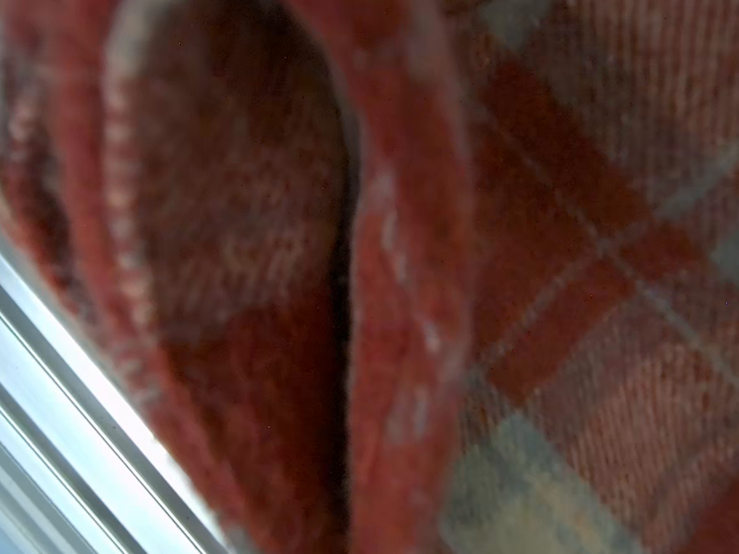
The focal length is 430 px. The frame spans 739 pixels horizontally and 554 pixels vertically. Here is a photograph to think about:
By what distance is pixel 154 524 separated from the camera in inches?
5.85

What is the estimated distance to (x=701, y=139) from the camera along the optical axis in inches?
3.39

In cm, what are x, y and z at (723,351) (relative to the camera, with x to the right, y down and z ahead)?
(7.7, 1.5, 9.5)

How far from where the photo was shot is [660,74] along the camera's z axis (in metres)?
0.085

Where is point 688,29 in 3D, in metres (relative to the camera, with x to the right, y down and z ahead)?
(0.059, -0.042, 0.082)

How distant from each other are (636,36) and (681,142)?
0.021m

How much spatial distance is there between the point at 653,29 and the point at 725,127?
0.073 ft

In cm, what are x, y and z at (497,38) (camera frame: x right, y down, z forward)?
(2.6, -4.5, 9.0)

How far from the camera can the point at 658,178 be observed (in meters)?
0.089

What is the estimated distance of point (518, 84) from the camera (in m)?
0.092

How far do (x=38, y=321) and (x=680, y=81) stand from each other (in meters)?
0.182

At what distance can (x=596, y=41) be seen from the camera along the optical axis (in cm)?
8.6

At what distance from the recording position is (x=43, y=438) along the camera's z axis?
14.7 cm

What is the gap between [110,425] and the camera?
14.2 cm

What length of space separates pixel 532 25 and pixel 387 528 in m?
0.091

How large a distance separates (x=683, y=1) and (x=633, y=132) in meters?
0.022

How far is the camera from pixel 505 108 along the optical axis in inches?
3.67
